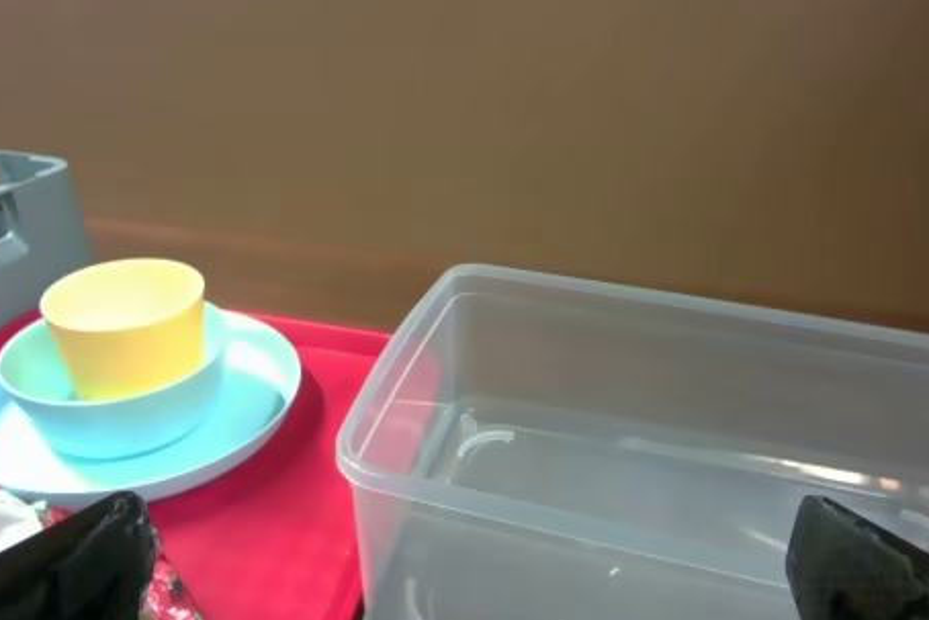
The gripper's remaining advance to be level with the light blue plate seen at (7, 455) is 20.4 centimetres.
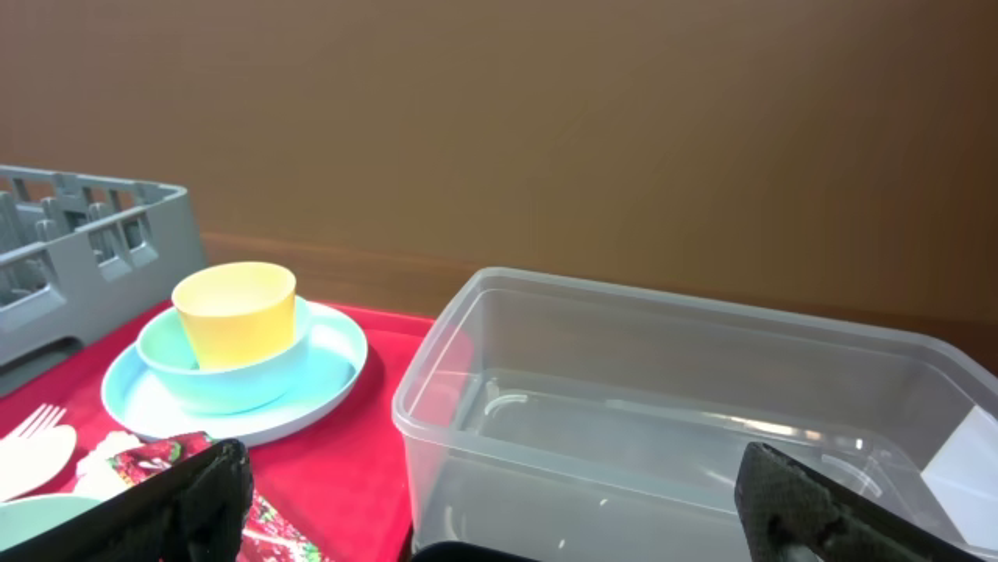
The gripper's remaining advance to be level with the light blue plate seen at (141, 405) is 21.0 centimetres.
